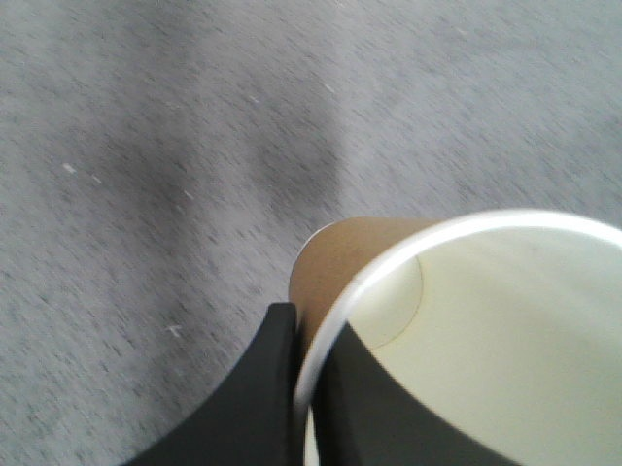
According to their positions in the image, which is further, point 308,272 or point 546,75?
point 546,75

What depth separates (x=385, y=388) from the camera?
0.078 meters

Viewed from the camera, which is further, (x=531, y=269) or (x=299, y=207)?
(x=299, y=207)

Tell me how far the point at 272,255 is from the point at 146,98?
0.431ft

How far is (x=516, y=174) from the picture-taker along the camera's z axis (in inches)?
13.70

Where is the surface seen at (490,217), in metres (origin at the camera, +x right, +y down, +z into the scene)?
(0.034, 0.001, 0.087)

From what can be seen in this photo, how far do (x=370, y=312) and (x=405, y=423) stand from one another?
13.4 cm

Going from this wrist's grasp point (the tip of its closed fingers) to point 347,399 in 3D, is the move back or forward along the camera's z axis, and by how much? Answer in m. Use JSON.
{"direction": "back", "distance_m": 0.046}

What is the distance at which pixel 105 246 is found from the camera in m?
0.289

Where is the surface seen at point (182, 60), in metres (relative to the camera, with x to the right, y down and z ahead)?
(-0.080, -0.102, 0.322)

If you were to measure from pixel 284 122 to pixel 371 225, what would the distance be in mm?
205

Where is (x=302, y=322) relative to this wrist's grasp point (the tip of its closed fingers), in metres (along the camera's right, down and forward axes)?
(0.000, -0.005, -0.009)

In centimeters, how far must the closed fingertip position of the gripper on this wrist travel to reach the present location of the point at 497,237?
6.0

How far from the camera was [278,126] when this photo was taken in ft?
1.063

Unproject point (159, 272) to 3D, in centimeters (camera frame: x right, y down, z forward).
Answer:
(-8.6, 3.6, 29.1)

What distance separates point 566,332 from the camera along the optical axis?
0.130 meters

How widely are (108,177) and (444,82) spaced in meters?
0.243

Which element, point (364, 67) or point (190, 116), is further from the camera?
point (364, 67)

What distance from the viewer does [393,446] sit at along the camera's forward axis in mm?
62

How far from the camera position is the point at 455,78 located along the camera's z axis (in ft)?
1.170

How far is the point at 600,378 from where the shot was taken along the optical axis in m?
0.116

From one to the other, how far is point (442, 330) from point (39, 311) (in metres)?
0.225

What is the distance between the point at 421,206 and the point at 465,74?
4.33 inches

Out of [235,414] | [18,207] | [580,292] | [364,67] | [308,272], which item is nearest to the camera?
[235,414]

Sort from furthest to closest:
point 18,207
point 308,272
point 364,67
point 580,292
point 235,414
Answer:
point 364,67 → point 18,207 → point 308,272 → point 580,292 → point 235,414

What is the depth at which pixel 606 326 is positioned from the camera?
4.43 inches

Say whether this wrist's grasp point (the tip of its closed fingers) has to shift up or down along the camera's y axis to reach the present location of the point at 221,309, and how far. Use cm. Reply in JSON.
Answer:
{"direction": "down", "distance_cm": 2.9}
